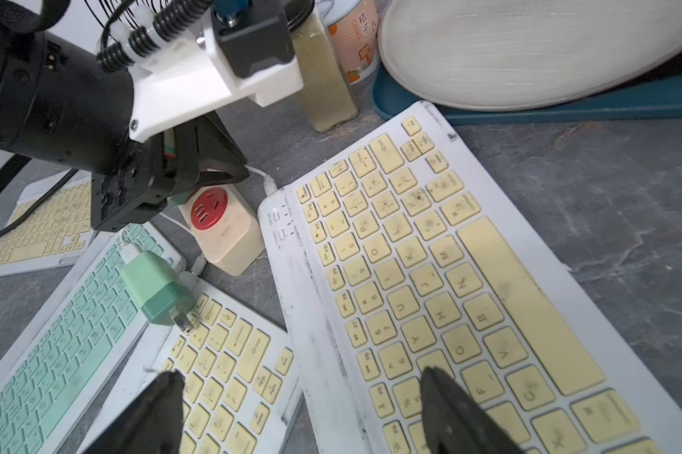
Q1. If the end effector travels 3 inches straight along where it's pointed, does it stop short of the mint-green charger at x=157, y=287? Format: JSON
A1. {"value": true}

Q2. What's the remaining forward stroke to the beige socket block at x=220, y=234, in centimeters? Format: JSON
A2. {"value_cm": 15.2}

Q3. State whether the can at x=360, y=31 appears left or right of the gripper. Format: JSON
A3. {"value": "right"}

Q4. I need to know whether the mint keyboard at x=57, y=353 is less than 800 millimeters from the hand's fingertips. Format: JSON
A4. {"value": true}

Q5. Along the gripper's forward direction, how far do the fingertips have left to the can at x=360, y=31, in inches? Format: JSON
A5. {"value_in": 9.3}

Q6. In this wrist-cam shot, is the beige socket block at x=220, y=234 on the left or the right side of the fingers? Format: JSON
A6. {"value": "left"}

